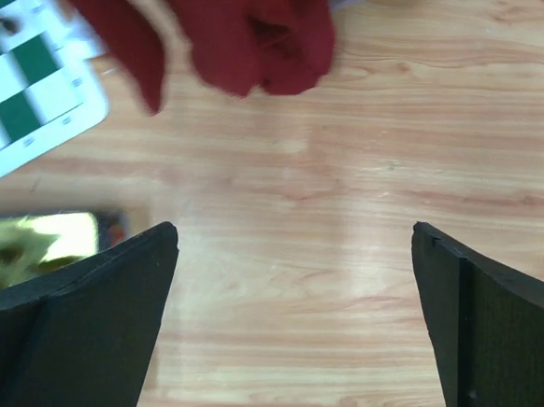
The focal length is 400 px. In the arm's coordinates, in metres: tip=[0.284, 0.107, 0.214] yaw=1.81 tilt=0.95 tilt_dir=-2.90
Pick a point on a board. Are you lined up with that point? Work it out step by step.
Board: pixel (11, 98)
Where the gripper would land, going straight down: (303, 222)
Gap right in the image ≈ -0.257 m
Gap up in the image ≈ 0.108 m
Image right, in the arm's axes = (cos(yaw), sin(yaw)) = (cos(1.81), sin(1.81)) = (-0.237, 0.972)
Image up, in the arm's axes = (-sin(yaw), cos(yaw)) = (-0.972, -0.237)
Move = gap right × image right + gap up × image up = -0.257 × (-0.237, 0.972) + 0.108 × (-0.972, -0.237) = (-0.044, -0.275) m
New position = tip + move = (0.284, 0.107) + (-0.044, -0.275) = (0.240, -0.168) m
Distance to move = √((-0.044)² + (-0.275)²) = 0.278 m
Lined up (within 0.02 m)? 0.278 ≥ 0.02, so no
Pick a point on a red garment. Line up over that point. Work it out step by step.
Red garment: pixel (248, 5)
Where the gripper would land, going straight down: (303, 222)
Gap right in the image ≈ -0.026 m
Gap up in the image ≈ 0.117 m
Image right, in the arm's axes = (cos(yaw), sin(yaw)) = (cos(1.81), sin(1.81)) = (-0.237, 0.972)
Image up, in the arm's axes = (-sin(yaw), cos(yaw)) = (-0.972, -0.237)
Move = gap right × image right + gap up × image up = -0.026 × (-0.237, 0.972) + 0.117 × (-0.972, -0.237) = (-0.108, -0.053) m
New position = tip + move = (0.284, 0.107) + (-0.108, -0.053) = (0.176, 0.054) m
Distance to move = √((-0.108)² + (-0.053)²) = 0.120 m
Lined up already (within 0.02 m)? 0.120 ≥ 0.02, so no
